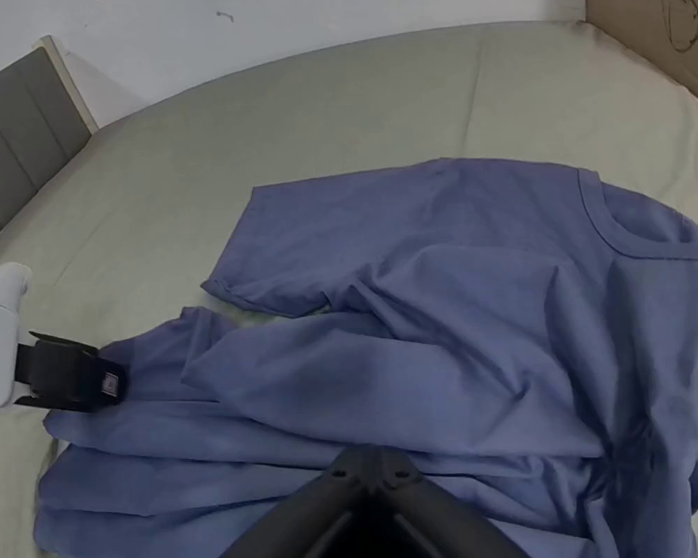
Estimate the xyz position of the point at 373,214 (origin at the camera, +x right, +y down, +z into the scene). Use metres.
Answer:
(0.021, -0.056, 0.338)

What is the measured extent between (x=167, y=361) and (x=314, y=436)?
13.8cm

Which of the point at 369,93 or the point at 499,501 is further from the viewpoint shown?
the point at 369,93

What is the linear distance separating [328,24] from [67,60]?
0.85m

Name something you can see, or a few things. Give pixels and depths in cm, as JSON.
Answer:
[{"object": "shirt", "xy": [458, 290], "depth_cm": 23.2}]

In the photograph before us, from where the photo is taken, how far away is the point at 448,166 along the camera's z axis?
35.6 centimetres

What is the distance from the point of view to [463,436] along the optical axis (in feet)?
0.59

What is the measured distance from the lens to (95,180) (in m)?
0.68

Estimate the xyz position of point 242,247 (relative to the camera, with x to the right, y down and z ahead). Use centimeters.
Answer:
(-10.0, -2.9, 36.4)

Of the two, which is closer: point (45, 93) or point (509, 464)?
point (509, 464)

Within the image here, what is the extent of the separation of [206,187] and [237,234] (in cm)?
14.2

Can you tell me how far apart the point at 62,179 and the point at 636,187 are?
3.662 ft

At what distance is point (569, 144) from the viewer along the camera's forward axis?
360mm

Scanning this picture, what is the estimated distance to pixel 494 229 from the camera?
11.19 inches

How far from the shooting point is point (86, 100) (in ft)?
3.43

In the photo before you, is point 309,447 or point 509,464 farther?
point 309,447

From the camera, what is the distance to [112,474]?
22.1cm

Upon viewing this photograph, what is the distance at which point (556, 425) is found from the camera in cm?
17.6
